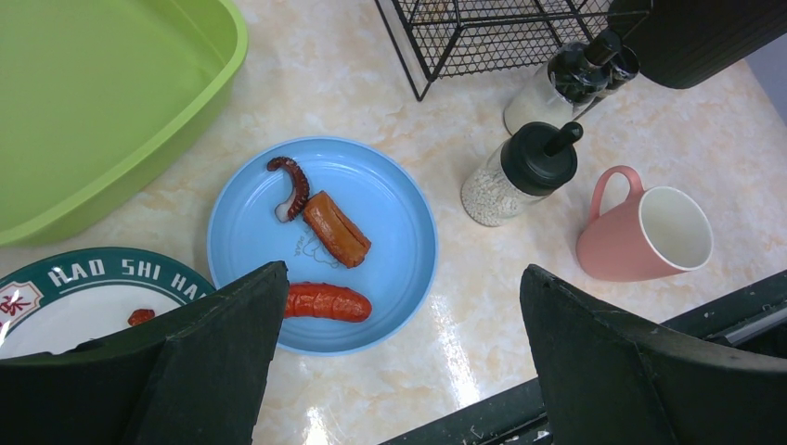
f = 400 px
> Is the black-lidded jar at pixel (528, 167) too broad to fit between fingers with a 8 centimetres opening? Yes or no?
no
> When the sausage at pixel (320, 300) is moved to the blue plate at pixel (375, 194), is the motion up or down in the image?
up
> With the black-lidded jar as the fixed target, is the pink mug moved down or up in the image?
up
